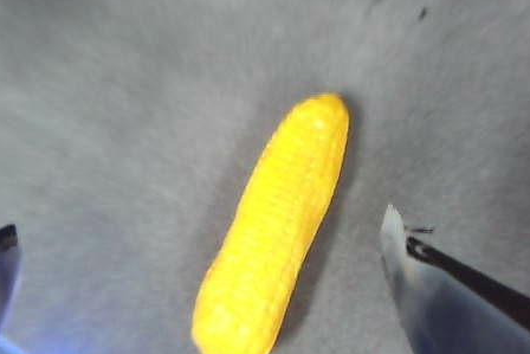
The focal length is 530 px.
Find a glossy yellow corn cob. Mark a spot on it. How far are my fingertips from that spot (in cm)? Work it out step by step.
Where the fingertips would meet: pixel (205, 239), depth ≈ 13.4 cm
Glossy yellow corn cob: pixel (247, 287), depth ≈ 22.6 cm
Forward = object depth - fingertip depth = 22.6 - 13.4 = 9.2 cm
Right of the fingertips ≈ 1.8 cm
Down from the fingertips ≈ 3.8 cm
Straight-line distance = sqrt(forward^2 + right^2 + down^2) = sqrt(9.2^2 + 1.8^2 + 3.8^2) = 10.1 cm
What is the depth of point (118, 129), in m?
0.306
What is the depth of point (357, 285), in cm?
25.6
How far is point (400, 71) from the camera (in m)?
0.274
